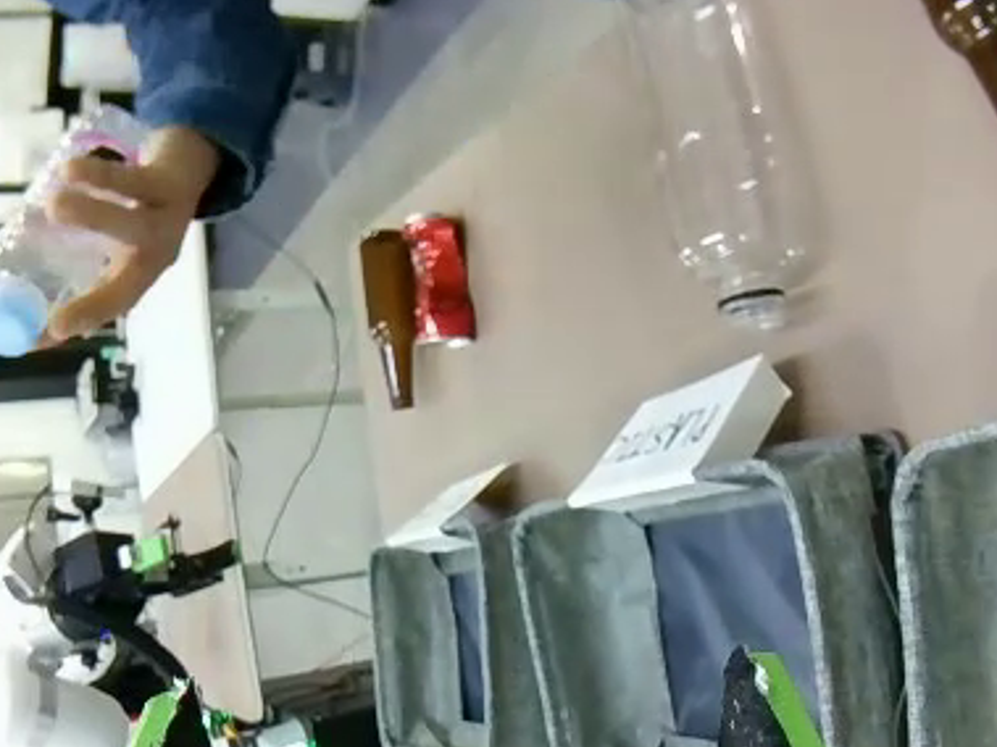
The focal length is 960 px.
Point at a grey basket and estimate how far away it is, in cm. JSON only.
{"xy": [622, 743], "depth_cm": 69.1}
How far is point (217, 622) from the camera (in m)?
2.03
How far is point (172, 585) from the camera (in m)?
0.84
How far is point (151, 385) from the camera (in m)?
2.44
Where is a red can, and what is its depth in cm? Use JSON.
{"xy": [445, 322], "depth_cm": 90.7}
